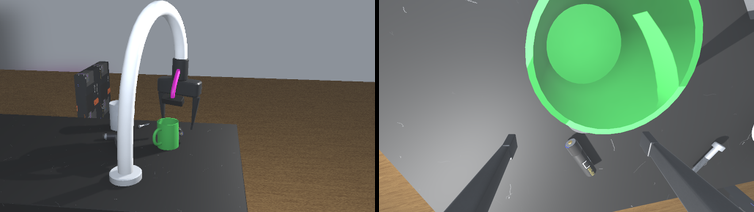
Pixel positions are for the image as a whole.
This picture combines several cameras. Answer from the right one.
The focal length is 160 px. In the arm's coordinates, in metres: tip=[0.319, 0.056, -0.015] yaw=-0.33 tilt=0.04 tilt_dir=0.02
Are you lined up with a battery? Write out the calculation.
Battery: pixel (580, 157)
Where the gripper would land: (576, 127)
Offset right in the image ≈ 0.007 m
Offset up in the image ≈ -0.046 m
Image right, in the arm's axes = (cos(yaw), sin(yaw)) = (cos(-0.33), sin(-0.33)) = (0.946, -0.324)
Image up, in the arm's axes = (-sin(yaw), cos(yaw)) = (0.324, 0.946)
Move = offset right * image right + offset up * image up = 0.007 * (0.946, -0.324) + (-0.046) * (0.324, 0.946) = (-0.008, -0.046) m
Target = tip + move = (0.319, 0.056) + (-0.008, -0.046) = (0.311, 0.010) m
Distance to move = sqrt((-0.008)^2 + (-0.046)^2) = 0.047 m
Lined up (within 0.02 m)? 0.047 >= 0.02, so no
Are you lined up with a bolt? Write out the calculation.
Bolt: pixel (709, 156)
Where the gripper would land: (576, 127)
Offset right in the image ≈ 0.163 m
Offset up in the image ≈ -0.058 m
Image right, in the arm's axes = (cos(yaw), sin(yaw)) = (cos(-0.33), sin(-0.33)) = (0.946, -0.324)
Image up, in the arm's axes = (-sin(yaw), cos(yaw)) = (0.324, 0.946)
Move = offset right * image right + offset up * image up = 0.163 * (0.946, -0.324) + (-0.058) * (0.324, 0.946) = (0.135, -0.108) m
Target = tip + move = (0.319, 0.056) + (0.135, -0.108) = (0.454, -0.052) m
Distance to move = sqrt(0.135^2 + (-0.108)^2) = 0.173 m
Lined up (within 0.02 m)? 0.173 >= 0.02, so no
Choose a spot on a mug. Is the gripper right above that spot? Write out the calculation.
Mug: pixel (611, 59)
Where the gripper would land: (576, 127)
Offset right in the image ≈ 0.034 m
Offset up in the image ≈ 0.057 m
Image right, in the arm's axes = (cos(yaw), sin(yaw)) = (cos(-0.33), sin(-0.33)) = (0.946, -0.324)
Image up, in the arm's axes = (-sin(yaw), cos(yaw)) = (0.324, 0.946)
Move = offset right * image right + offset up * image up = 0.034 * (0.946, -0.324) + 0.057 * (0.324, 0.946) = (0.051, 0.043) m
Target = tip + move = (0.319, 0.056) + (0.051, 0.043) = (0.370, 0.099) m
Distance to move = sqrt(0.051^2 + 0.043^2) = 0.067 m
Lined up (within 0.02 m)? 0.067 >= 0.02, so no
